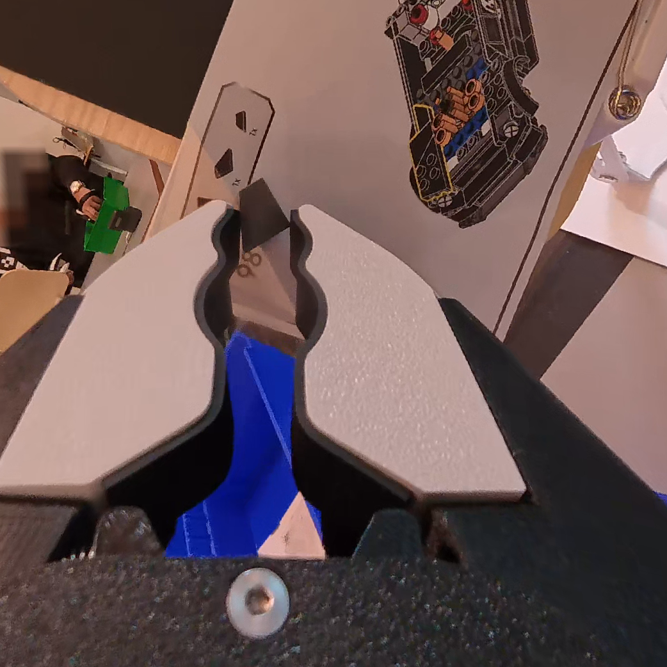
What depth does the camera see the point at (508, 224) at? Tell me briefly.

The distance from the camera to the point at (508, 224) is 17.6cm.

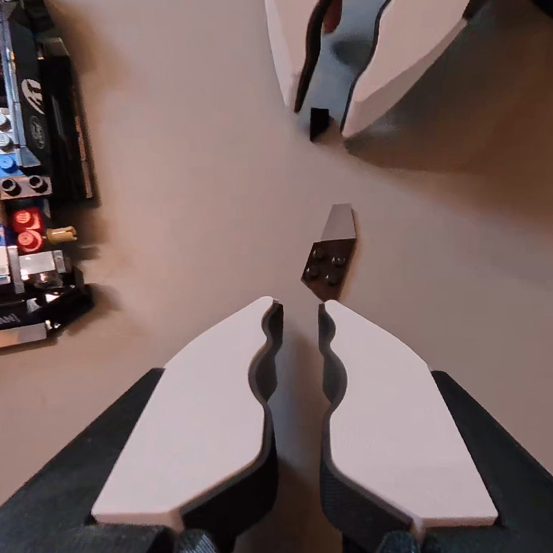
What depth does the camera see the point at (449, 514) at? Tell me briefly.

The distance from the camera to the point at (449, 514) is 5.6cm.

